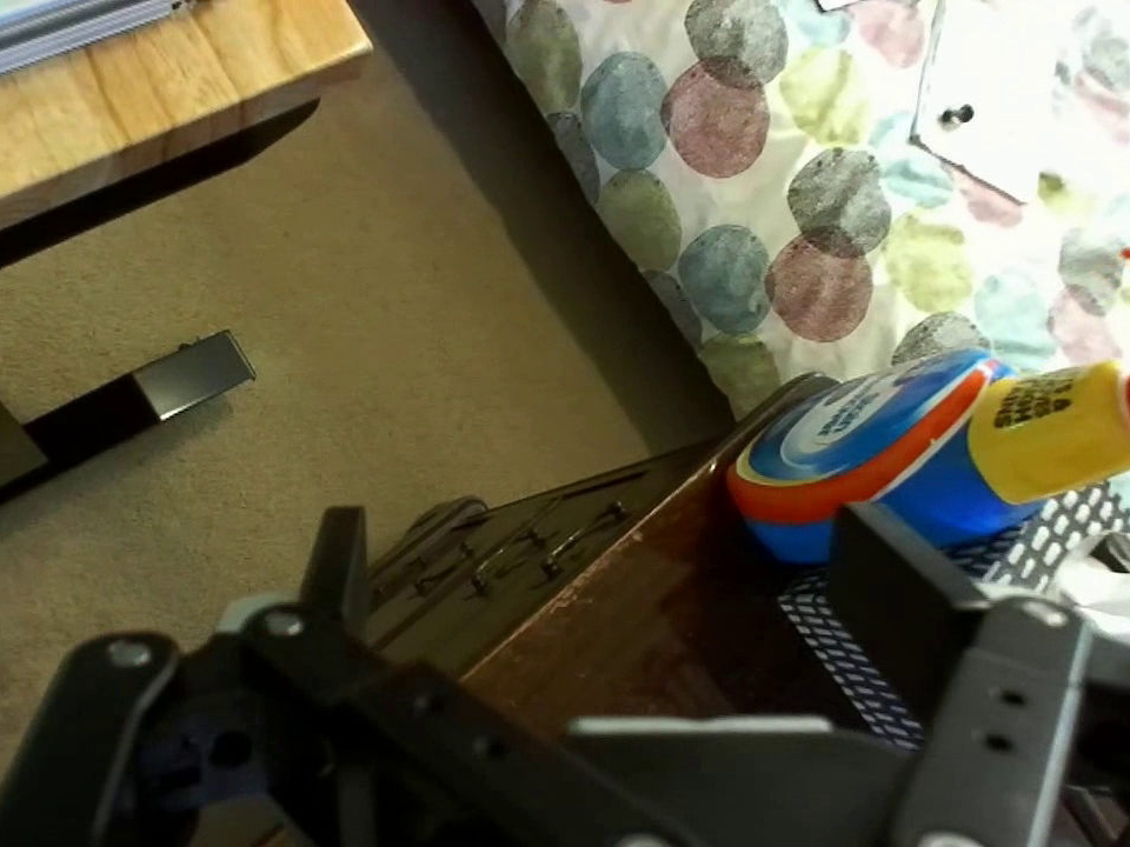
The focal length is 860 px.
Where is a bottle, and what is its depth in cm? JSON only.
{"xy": [955, 439], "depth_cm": 36.0}
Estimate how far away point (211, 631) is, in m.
1.112
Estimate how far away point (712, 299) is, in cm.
109.4
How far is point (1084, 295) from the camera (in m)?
1.122
